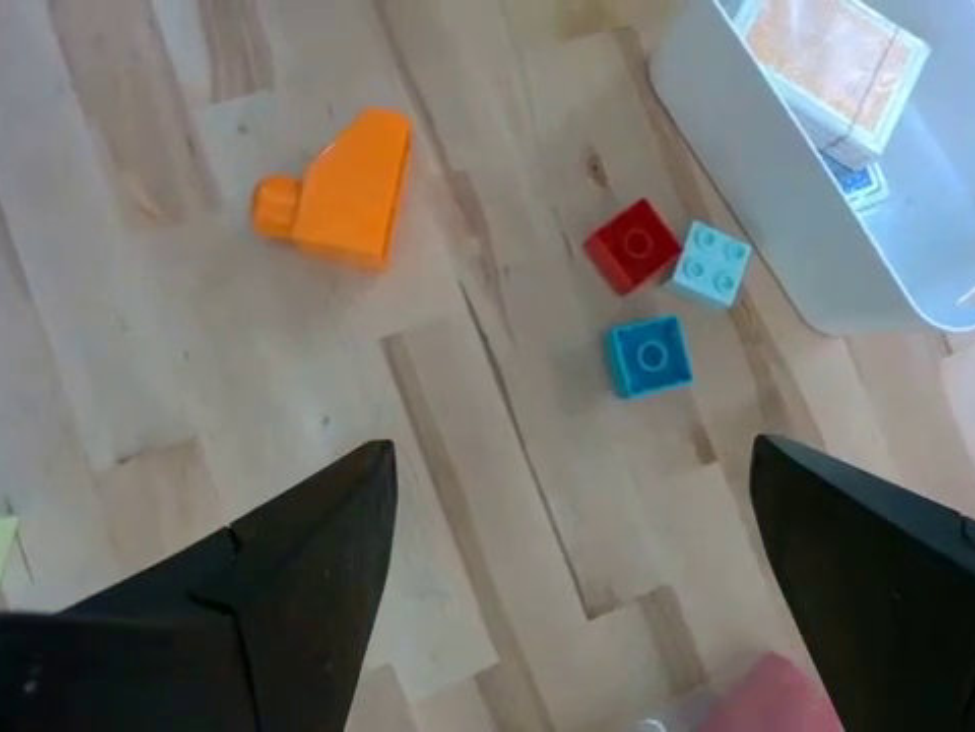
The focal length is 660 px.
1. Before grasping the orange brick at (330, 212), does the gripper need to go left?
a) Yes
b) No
a
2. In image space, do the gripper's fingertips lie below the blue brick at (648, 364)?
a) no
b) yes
b
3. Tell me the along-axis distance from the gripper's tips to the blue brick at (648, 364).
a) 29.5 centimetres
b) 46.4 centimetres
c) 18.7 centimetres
c
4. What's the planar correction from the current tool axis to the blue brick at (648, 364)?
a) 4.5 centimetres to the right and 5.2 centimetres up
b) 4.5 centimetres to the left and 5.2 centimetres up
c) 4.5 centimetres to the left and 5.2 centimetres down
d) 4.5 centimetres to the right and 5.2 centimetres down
d
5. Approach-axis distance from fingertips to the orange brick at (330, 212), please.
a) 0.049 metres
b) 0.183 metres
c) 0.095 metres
b
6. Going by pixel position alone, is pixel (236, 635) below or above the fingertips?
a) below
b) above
a
